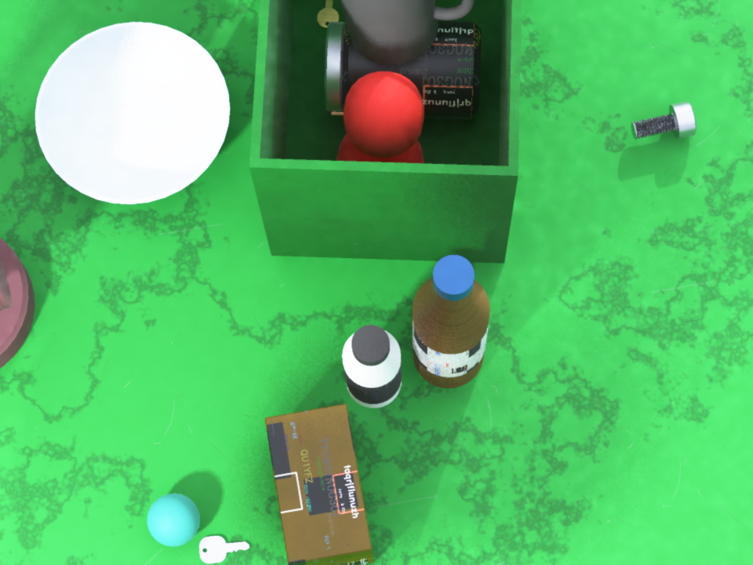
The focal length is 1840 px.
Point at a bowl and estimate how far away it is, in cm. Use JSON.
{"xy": [132, 113], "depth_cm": 162.0}
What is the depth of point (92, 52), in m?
1.610
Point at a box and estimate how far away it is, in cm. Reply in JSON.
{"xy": [318, 487], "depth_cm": 145.1}
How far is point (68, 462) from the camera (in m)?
1.536
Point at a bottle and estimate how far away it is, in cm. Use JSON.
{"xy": [372, 366], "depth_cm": 144.4}
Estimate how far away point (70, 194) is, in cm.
160.4
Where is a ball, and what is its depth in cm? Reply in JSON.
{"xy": [173, 519], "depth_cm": 147.8}
